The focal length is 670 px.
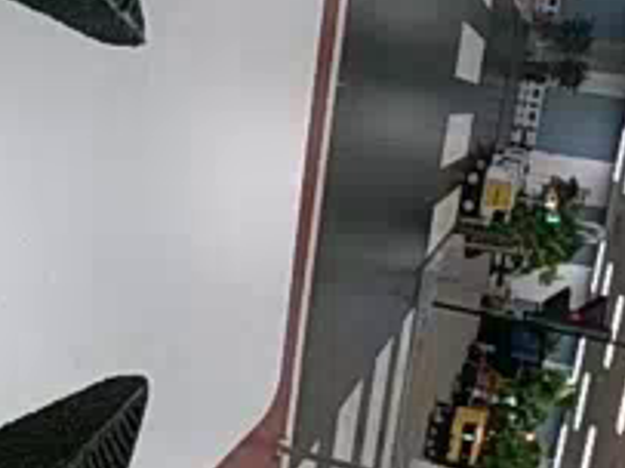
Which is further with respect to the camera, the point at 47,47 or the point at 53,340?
the point at 53,340

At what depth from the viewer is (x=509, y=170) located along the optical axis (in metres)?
9.258

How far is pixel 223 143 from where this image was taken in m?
0.496

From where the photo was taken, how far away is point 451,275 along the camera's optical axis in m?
8.534

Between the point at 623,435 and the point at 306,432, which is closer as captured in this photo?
the point at 306,432

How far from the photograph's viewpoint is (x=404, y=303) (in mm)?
6137

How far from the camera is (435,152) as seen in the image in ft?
20.492

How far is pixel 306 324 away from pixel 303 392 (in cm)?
40.9

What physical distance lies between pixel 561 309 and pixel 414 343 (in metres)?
1.693

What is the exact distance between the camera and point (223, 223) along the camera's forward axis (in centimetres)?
52.1

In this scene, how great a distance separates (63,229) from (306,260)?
2.924 m

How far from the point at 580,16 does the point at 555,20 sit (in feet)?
1.624

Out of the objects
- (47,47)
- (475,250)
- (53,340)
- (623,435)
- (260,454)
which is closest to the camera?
(47,47)

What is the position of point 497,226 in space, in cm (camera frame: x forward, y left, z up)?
(914.9, -260.2, 10.6)

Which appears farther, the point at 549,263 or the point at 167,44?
the point at 549,263

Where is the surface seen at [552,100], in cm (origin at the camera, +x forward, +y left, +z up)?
(1345.4, -506.3, 282.6)

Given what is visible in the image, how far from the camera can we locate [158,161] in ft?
1.386

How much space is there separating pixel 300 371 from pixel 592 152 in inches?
461.74

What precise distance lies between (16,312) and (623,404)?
32.456ft

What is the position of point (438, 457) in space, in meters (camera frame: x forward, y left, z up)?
(9.333, -1.787, -3.130)

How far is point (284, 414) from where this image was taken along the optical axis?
3.450m

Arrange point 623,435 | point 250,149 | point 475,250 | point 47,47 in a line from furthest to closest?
point 475,250 → point 623,435 → point 250,149 → point 47,47

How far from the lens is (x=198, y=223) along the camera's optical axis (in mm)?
484
